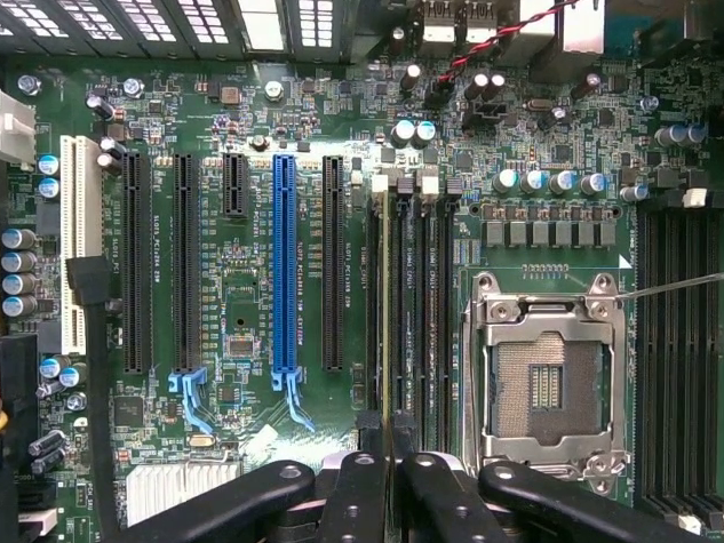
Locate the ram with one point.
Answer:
(386, 306)

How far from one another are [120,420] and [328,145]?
147 millimetres

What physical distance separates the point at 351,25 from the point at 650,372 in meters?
0.199

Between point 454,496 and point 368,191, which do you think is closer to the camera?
point 454,496

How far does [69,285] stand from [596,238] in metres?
0.216

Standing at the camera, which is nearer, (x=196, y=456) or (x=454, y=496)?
(x=454, y=496)

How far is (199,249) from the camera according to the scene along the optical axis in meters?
0.192

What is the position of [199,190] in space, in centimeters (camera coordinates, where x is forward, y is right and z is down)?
(19.2, -6.9, -3.5)

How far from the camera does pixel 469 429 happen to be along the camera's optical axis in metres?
0.199

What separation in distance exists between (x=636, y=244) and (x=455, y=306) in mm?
90

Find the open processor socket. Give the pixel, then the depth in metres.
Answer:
[546, 380], 0.201 metres

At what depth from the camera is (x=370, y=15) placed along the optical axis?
0.599 ft

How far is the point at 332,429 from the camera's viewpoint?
19.5 cm

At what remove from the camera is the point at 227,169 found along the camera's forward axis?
7.29 inches

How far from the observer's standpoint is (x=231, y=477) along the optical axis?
0.186 meters

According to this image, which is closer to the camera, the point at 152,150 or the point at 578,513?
the point at 578,513

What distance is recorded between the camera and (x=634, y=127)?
0.682 feet

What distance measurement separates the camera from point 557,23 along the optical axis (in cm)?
17.6

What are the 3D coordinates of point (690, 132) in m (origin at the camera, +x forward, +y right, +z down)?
(0.202, 0.148, -0.063)
